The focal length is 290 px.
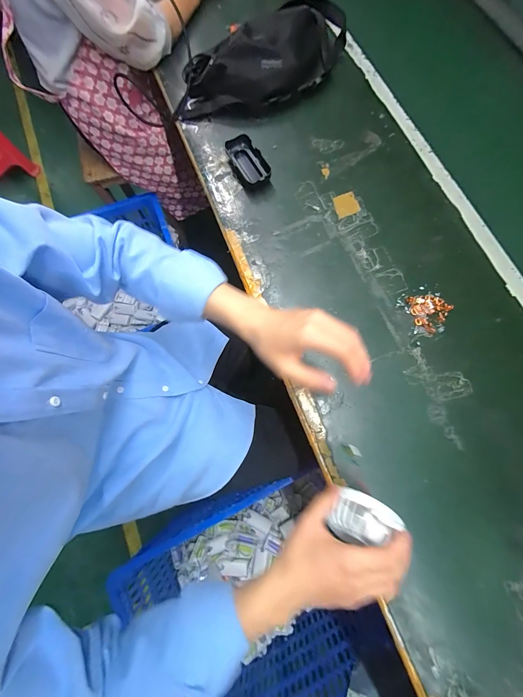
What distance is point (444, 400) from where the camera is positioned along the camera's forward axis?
0.438m

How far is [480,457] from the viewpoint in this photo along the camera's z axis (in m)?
0.415

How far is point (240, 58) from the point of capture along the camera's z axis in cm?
52.9

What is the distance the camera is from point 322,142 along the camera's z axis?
55.4 cm

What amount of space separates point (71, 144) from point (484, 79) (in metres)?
1.722

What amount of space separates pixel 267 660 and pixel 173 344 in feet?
3.008

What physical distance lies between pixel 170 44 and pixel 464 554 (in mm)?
1042

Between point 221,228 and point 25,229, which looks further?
point 221,228

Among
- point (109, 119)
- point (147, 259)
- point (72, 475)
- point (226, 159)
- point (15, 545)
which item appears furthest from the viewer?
point (109, 119)

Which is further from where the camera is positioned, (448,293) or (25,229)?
(448,293)

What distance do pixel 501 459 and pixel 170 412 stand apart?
1.692 feet

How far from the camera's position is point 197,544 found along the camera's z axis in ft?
3.021

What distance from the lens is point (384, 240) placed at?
1.669 ft

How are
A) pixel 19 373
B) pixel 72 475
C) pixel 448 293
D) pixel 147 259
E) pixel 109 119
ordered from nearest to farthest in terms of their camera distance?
1. pixel 19 373
2. pixel 72 475
3. pixel 147 259
4. pixel 448 293
5. pixel 109 119

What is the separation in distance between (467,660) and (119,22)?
1121mm

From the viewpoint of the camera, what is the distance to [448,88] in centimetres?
85.4

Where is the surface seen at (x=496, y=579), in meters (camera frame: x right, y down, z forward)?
(0.311, 0.305, 0.377)

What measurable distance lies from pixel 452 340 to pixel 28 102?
1962 mm

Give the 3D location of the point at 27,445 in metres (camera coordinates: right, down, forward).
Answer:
(-0.209, 0.087, 0.254)

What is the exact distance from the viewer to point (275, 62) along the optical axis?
535mm

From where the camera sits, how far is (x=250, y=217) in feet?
1.749

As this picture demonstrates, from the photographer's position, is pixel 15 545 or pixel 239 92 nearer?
pixel 15 545

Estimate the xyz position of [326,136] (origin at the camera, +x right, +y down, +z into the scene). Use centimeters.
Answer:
(12.7, -41.1, 55.6)
